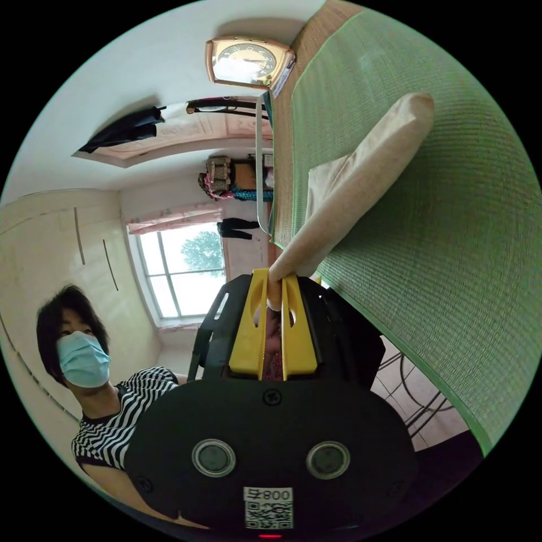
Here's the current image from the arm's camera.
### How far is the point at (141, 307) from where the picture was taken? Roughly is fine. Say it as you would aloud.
three hundred eighty-seven centimetres

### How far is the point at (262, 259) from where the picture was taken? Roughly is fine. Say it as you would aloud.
four hundred thirty-nine centimetres

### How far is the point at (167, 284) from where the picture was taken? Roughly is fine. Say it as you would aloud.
four hundred twenty-eight centimetres

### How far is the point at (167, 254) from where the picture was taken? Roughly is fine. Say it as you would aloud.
three hundred eighty-eight centimetres

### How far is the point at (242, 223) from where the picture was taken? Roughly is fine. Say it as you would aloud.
three hundred seventy-eight centimetres

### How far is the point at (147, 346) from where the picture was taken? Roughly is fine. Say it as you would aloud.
three hundred eighty-one centimetres

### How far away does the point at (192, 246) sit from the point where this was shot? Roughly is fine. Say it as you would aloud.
three hundred ninety-five centimetres

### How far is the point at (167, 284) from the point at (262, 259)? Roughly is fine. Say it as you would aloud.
three hundred five centimetres

